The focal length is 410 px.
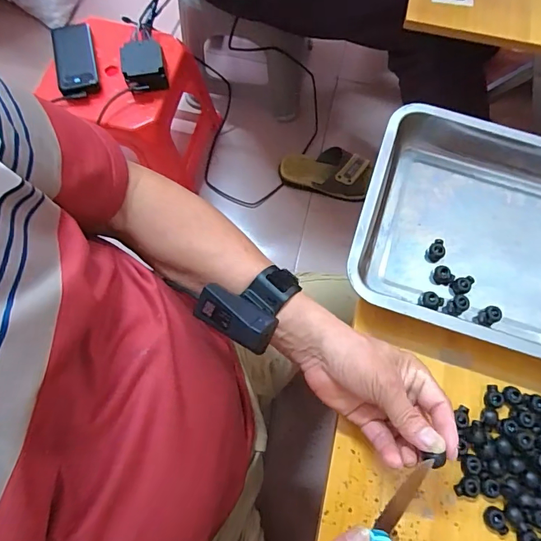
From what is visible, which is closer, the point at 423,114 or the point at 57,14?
the point at 423,114

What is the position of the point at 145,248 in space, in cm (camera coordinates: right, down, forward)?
(-11.5, -2.1, 38.7)

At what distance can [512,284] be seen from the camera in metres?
0.435

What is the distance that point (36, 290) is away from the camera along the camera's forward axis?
0.829ft

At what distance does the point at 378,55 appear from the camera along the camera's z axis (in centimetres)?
107.3

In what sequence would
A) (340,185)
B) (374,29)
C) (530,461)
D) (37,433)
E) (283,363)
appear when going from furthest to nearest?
(340,185) → (374,29) → (283,363) → (530,461) → (37,433)

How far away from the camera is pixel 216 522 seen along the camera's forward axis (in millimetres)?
385

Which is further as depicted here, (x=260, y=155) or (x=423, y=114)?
(x=260, y=155)

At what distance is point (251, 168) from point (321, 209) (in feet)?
0.687

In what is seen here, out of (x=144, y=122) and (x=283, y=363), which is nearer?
(x=283, y=363)

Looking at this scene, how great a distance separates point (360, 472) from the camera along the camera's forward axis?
15.02 inches

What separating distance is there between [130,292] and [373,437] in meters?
0.237

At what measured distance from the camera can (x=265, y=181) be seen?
102.3 cm

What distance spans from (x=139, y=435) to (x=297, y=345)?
0.143 meters

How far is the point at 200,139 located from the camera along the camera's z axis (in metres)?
1.047

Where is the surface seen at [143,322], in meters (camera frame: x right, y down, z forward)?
(-0.100, 0.041, 0.332)

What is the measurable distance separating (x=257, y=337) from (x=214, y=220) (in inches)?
4.92

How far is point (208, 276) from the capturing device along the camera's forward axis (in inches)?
14.67

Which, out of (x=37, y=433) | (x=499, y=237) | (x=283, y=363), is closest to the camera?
(x=37, y=433)

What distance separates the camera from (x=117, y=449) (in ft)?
0.964

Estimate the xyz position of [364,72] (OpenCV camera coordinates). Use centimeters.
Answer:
(26.5, -55.4, 111.7)

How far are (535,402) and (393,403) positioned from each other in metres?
0.176

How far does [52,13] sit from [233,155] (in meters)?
0.693
